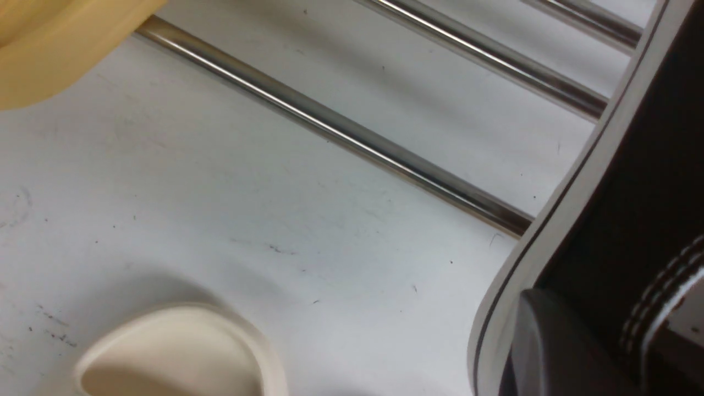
- What distance separates the point at (444, 56) from the camera? Measure in cm.
= 27
- How much distance lies between the point at (441, 271) and the point at (61, 356), point to point? Measure in cm.
= 19
- Straight-line distance, the point at (496, 237) to the point at (379, 64)? Measure in cm.
= 11
